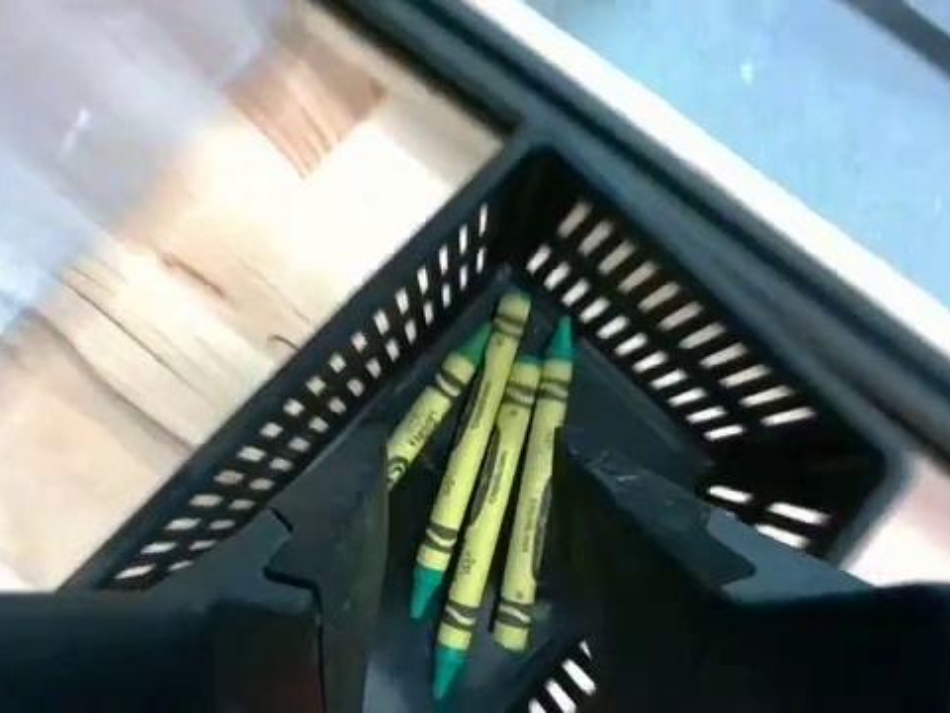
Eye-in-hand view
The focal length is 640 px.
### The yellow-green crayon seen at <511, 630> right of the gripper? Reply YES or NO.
YES

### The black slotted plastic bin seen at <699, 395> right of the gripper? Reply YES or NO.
YES

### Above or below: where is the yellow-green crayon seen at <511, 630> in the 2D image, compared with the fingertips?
Below

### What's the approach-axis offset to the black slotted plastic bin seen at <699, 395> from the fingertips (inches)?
Approx. 2.3in

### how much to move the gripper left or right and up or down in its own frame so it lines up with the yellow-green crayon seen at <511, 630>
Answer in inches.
0.5in to the right, 2.8in down

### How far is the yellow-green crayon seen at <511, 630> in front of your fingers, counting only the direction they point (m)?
Approx. 0.035m

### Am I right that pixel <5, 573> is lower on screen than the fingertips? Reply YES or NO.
YES

